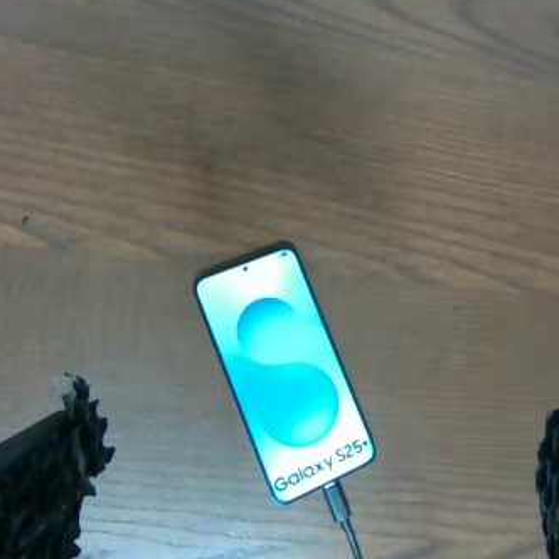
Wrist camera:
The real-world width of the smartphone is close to 2.9 inches.
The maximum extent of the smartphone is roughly 6.4 inches.
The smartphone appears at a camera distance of 14.3 inches.
